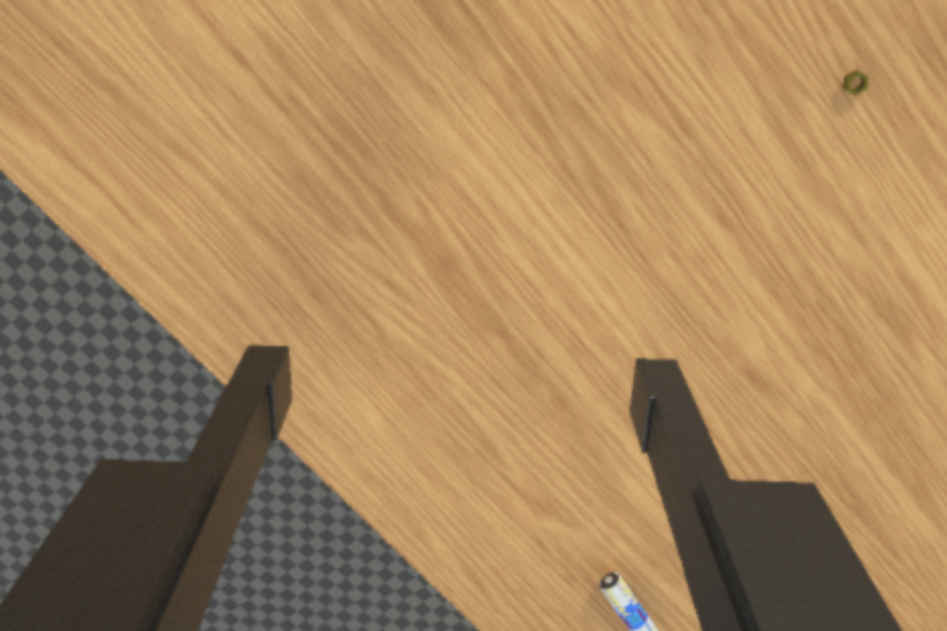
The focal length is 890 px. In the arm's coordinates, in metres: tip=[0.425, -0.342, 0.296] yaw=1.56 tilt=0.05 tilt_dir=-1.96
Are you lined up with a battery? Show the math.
Battery: at (628, 609)
Where the gripper would land: (498, 119)
Offset right in the image ≈ 0.092 m
Offset up in the image ≈ -0.284 m
Image right, in the arm's axes = (cos(yaw), sin(yaw)) = (cos(1.56), sin(1.56)) = (0.011, 1.000)
Image up, in the arm's axes = (-sin(yaw), cos(yaw)) = (-1.000, 0.011)
Move = offset right × image right + offset up × image up = 0.092 × (0.011, 1.000) + (-0.284) × (-1.000, 0.011) = (0.285, 0.089) m
Target = tip + move = (0.425, -0.342) + (0.285, 0.089) = (0.710, -0.253) m
Length of the move = √(0.285² + 0.089²) = 0.299 m
Lined up (within 0.02 m)? 0.299 ≥ 0.02, so no
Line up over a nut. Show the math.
Nut: at (863, 81)
Where the gripper would land: (498, 119)
Offset right in the image ≈ 0.168 m
Offset up in the image ≈ 0.026 m
Image right, in the arm's axes = (cos(yaw), sin(yaw)) = (cos(1.56), sin(1.56)) = (0.011, 1.000)
Image up, in the arm's axes = (-sin(yaw), cos(yaw)) = (-1.000, 0.011)
Move = offset right × image right + offset up × image up = 0.168 × (0.011, 1.000) + 0.026 × (-1.000, 0.011) = (-0.024, 0.168) m
Target = tip + move = (0.425, -0.342) + (-0.024, 0.168) = (0.401, -0.174) m
Length of the move = √((-0.024)² + 0.168²) = 0.170 m
Lined up before the move (within 0.02 m)? 0.170 ≥ 0.02, so no
